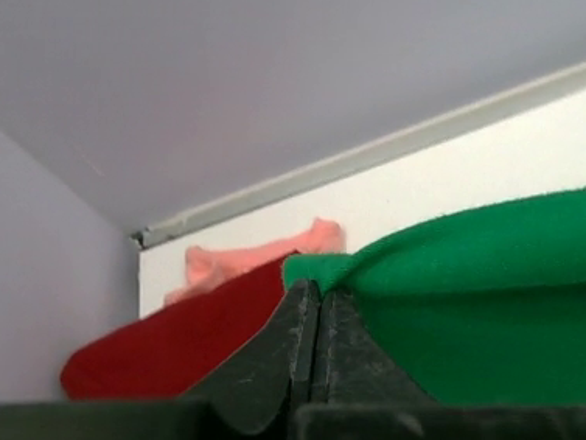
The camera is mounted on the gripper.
the surface at <519, 72> further from lens than the dark red t-shirt seen at <168, 344>
Answer yes or no.
Yes.

how far is the surface at <484, 67> from the surface at <491, 165> in real life
Use cm. No need to be exact. Don't use digits.
Eleven centimetres.

Between the dark red t-shirt seen at <168, 344> and the surface at <389, 297>, how far is it? Use cm. No need to be exact. Don't use digits.
Forty-two centimetres.

